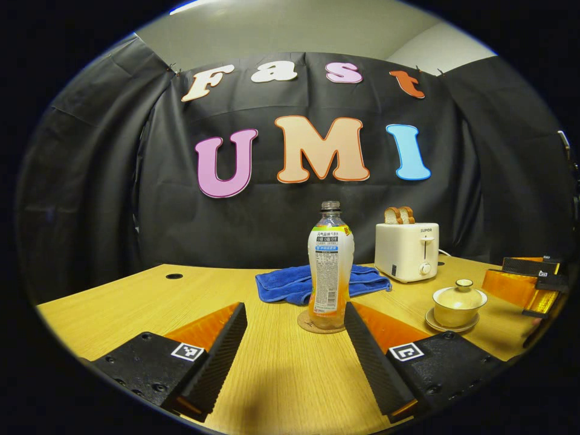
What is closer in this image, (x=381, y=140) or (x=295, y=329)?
(x=295, y=329)

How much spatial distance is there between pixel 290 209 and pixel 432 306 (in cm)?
55.2

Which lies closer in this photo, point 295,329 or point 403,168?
point 295,329

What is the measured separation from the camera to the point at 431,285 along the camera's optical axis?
0.338 m

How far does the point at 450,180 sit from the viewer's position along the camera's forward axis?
1.929 ft

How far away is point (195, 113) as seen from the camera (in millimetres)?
727

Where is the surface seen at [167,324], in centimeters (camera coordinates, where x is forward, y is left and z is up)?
(22.4, 20.4, -19.8)

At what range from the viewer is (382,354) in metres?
0.063

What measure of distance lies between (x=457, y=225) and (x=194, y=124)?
128.6cm

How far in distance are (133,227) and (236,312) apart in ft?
2.432

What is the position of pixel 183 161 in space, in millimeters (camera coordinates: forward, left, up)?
(704, 452, 269)

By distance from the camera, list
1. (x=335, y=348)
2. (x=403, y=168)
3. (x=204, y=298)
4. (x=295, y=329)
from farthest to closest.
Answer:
(x=403, y=168)
(x=204, y=298)
(x=295, y=329)
(x=335, y=348)

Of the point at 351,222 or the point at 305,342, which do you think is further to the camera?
the point at 351,222

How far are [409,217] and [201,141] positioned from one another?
851 mm

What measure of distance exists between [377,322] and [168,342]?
12.6 centimetres

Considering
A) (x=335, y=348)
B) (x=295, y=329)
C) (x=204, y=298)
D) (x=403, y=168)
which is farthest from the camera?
(x=403, y=168)

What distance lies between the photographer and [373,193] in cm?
67.7

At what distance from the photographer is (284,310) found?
0.317 m

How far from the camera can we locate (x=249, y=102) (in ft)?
2.339

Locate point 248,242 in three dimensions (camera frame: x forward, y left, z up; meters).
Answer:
(0.696, 0.153, -0.104)

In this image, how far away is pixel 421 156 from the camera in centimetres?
63.8

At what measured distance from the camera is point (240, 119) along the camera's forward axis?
0.711 meters

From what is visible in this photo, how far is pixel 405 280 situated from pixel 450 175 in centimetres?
58.2
